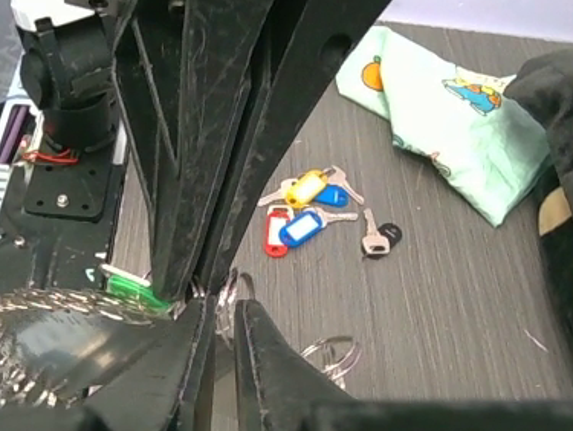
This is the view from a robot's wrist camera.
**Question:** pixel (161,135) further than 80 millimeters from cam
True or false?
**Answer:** true

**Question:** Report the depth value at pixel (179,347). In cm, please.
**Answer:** 10.5 centimeters

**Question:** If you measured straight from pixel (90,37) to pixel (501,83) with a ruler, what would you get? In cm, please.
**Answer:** 45.9 centimeters

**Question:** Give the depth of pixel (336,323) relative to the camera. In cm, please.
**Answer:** 51.5 centimeters

